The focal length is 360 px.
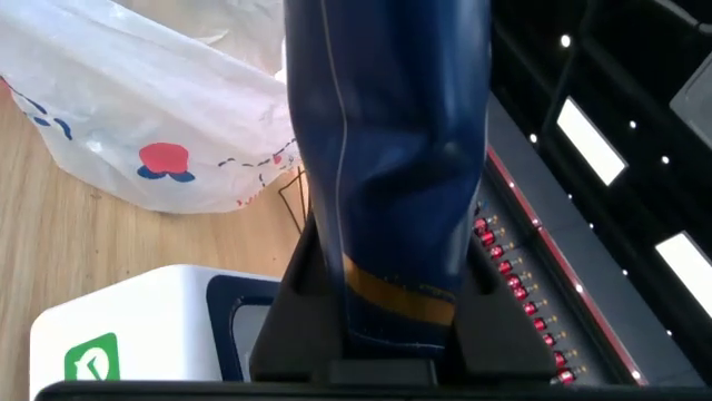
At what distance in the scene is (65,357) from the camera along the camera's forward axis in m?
0.12

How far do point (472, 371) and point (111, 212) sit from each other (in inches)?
7.59

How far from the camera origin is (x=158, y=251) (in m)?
0.21

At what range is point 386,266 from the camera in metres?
0.06

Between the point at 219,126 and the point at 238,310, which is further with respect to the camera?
the point at 219,126

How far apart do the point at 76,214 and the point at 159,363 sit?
97mm

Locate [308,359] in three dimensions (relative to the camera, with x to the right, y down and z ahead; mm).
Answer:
(-8, 28, 66)

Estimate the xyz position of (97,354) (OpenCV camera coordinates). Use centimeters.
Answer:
(-8.2, 4.8, 11.5)

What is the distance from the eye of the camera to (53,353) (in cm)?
11.7

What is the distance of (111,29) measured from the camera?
0.436 ft

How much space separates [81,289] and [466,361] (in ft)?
0.52

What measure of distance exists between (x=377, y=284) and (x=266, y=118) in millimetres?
152

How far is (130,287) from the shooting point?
12.2cm

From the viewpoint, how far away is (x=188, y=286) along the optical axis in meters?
0.12

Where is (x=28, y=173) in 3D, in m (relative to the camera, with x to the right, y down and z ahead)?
(-0.137, -0.013, 0.152)

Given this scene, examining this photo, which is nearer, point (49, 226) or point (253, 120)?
point (49, 226)

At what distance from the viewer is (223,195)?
0.22 meters

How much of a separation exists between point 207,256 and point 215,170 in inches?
3.06

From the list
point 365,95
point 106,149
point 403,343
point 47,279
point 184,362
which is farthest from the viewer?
point 106,149

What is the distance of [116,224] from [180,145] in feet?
0.18

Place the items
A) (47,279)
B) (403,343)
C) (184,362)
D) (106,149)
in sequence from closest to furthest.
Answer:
(403,343) → (184,362) → (47,279) → (106,149)

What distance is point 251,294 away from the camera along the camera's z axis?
0.15 meters
